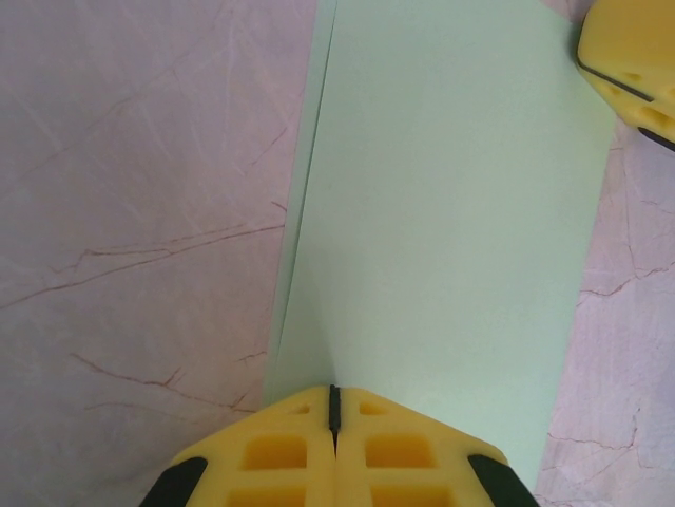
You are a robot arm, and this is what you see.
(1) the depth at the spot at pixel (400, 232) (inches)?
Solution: Close to 4 inches.
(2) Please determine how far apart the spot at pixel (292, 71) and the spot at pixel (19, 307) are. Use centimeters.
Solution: roughly 6 centimeters
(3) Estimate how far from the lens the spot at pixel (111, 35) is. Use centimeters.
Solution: The camera is 6 centimeters from the spot at pixel (111, 35).
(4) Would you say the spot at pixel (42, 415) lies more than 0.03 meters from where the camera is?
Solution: yes
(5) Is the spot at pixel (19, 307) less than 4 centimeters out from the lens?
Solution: no
